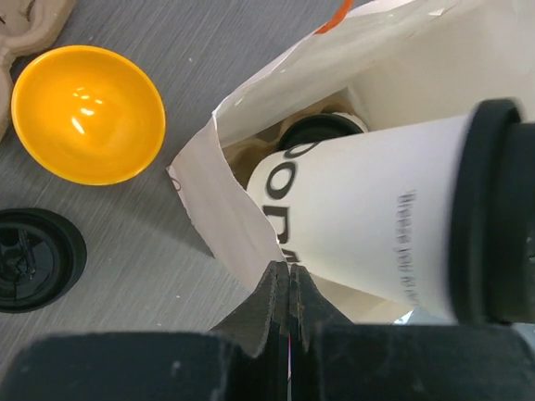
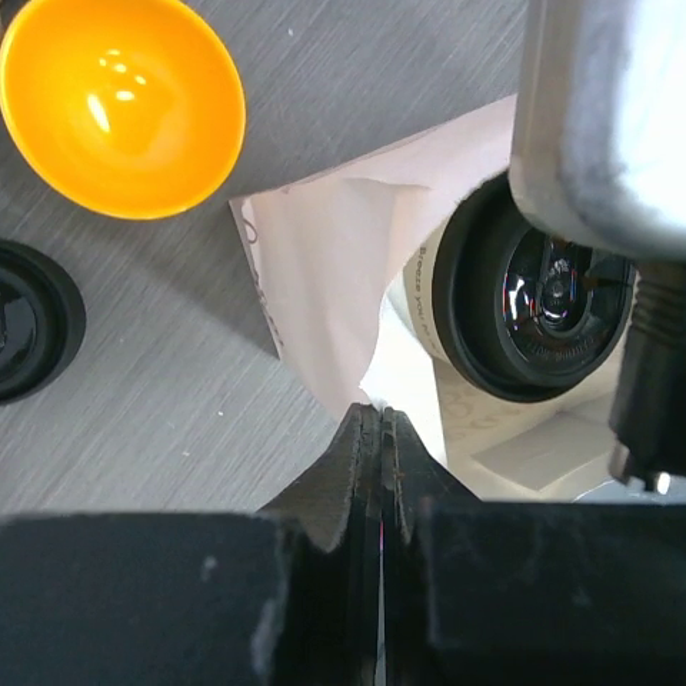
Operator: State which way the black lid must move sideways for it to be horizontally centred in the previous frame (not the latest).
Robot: right
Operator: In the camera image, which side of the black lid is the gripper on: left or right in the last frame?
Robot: right
